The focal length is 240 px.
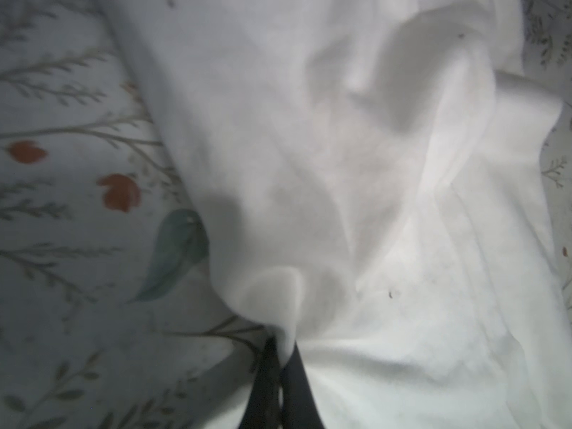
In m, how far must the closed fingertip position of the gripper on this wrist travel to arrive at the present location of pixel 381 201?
0.069

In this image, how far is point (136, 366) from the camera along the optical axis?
3.11 inches

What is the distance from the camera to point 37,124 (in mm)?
66

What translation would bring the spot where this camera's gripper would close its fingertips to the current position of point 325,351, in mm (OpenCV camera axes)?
(20, 3, 8)

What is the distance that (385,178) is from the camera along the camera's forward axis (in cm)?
9.5

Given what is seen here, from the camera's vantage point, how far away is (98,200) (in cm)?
7.2

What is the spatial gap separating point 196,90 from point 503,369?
0.206 metres

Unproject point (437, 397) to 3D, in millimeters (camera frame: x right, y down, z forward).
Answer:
(76, 86, 123)

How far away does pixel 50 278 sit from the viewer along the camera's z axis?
69mm

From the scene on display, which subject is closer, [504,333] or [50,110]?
[50,110]

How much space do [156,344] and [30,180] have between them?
0.196 ft

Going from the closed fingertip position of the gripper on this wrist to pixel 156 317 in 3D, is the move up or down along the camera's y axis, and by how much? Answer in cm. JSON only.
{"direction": "up", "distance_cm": 1.8}

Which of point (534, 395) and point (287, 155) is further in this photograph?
point (534, 395)

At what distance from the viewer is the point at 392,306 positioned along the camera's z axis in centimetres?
11.1

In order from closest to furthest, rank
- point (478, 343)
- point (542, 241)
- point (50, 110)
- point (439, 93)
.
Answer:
1. point (50, 110)
2. point (439, 93)
3. point (478, 343)
4. point (542, 241)

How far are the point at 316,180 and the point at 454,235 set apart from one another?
0.278 feet

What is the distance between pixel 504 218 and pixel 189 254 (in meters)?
0.165

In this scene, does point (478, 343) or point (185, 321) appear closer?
point (185, 321)

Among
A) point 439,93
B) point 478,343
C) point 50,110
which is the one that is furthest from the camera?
point 478,343

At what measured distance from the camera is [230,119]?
78mm

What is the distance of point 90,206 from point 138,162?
1.9 cm

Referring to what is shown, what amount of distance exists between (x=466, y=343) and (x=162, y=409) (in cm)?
14.6

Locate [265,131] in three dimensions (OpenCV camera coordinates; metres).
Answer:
(-0.007, -0.027, 0.082)

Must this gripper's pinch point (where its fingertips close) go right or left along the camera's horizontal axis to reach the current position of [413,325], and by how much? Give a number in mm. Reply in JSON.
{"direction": "right", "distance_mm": 64}

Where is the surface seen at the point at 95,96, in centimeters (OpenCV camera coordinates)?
(-5.7, -3.3, 7.0)

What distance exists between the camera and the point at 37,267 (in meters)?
0.067

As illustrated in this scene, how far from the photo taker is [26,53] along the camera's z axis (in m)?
0.064
